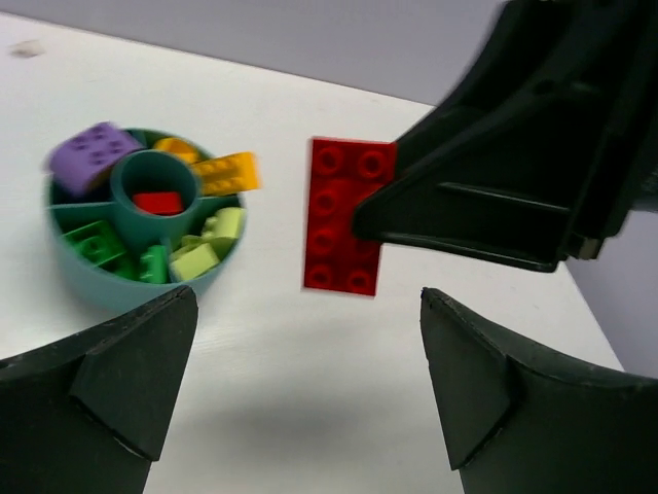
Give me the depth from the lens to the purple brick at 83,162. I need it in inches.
11.1 inches
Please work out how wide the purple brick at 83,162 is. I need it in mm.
34 millimetres
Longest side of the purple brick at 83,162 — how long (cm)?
5.9 centimetres
